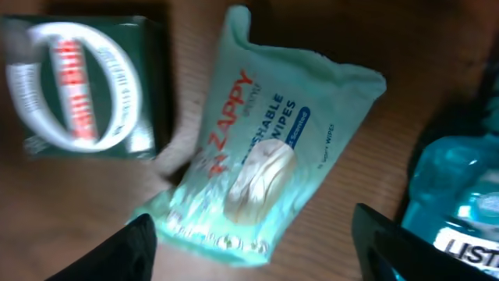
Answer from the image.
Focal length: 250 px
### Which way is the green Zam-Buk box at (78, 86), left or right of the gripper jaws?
left

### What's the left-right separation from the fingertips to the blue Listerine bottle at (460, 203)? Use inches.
right: 3.7 in

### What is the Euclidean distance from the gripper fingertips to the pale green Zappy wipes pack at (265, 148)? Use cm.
roughly 3.4 cm

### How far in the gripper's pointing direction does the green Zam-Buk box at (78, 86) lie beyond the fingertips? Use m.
roughly 0.034 m

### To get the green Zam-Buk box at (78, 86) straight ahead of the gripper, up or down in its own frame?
up

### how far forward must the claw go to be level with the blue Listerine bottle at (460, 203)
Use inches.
roughly 0.7 in

